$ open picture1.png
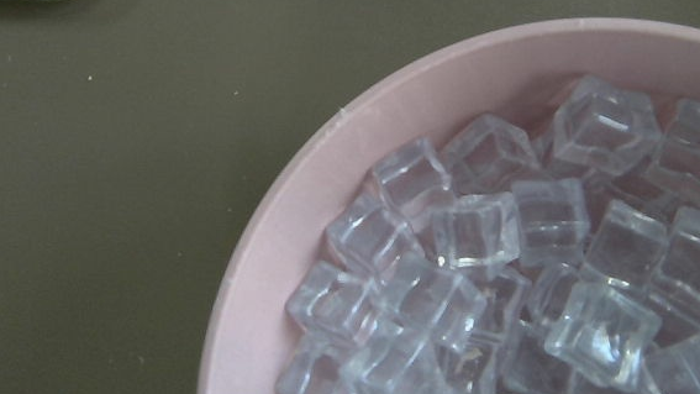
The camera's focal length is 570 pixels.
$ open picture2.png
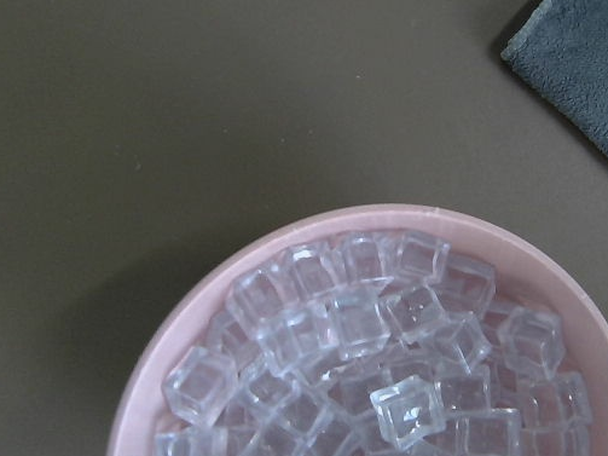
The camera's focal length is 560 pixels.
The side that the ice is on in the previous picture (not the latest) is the right.
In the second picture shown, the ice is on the left.
